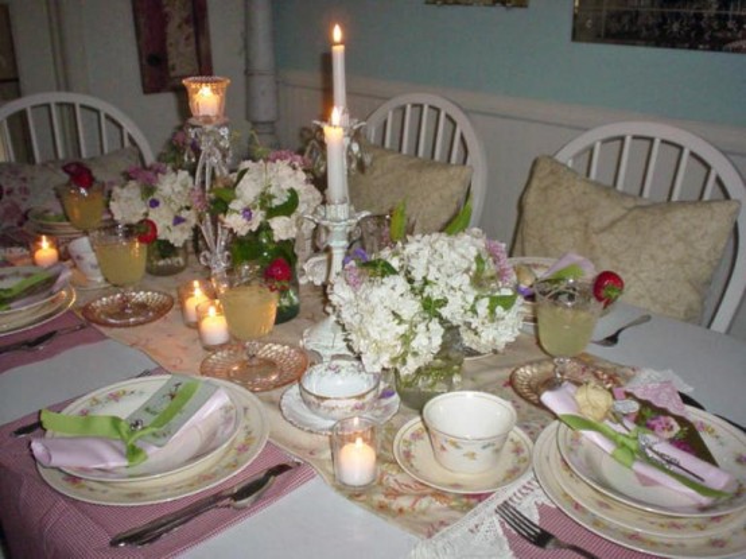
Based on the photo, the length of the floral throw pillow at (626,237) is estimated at 0.34 meters.
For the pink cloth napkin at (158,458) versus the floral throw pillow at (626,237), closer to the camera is the pink cloth napkin.
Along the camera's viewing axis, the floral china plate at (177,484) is 1.25 meters out.
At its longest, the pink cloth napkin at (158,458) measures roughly 0.23 meters.
